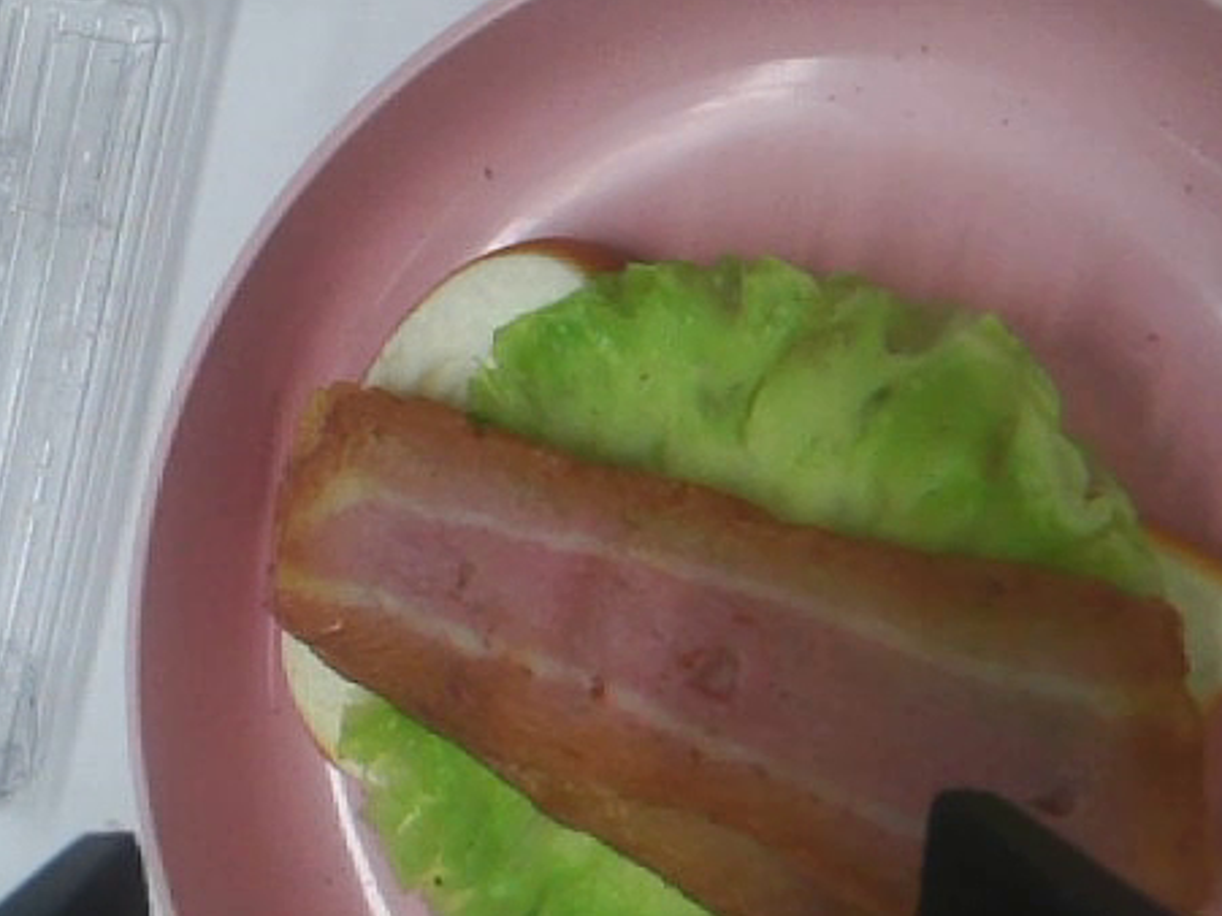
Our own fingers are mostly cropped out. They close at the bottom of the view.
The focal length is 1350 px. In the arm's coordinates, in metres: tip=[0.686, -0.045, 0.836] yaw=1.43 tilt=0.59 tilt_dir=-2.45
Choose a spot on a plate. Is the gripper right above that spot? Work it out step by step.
Plate: pixel (1109, 153)
Where the gripper would land: (713, 806)
Gap right in the image ≈ 0.048 m
Gap up in the image ≈ 0.084 m
Image right, in the arm's axes = (cos(yaw), sin(yaw)) = (cos(1.43), sin(1.43)) = (0.140, 0.990)
Image up, in the arm's axes = (-sin(yaw), cos(yaw)) = (-0.990, 0.140)
Move = gap right × image right + gap up × image up = 0.048 × (0.140, 0.990) + 0.084 × (-0.990, 0.140) = (-0.076, 0.059) m
Goal = tip + move = (0.686, -0.045) + (-0.076, 0.059) = (0.610, 0.014) m
Length of the move = √((-0.076)² + 0.059²) = 0.096 m
Lined up (within 0.02 m)? 0.096 ≥ 0.02, so no
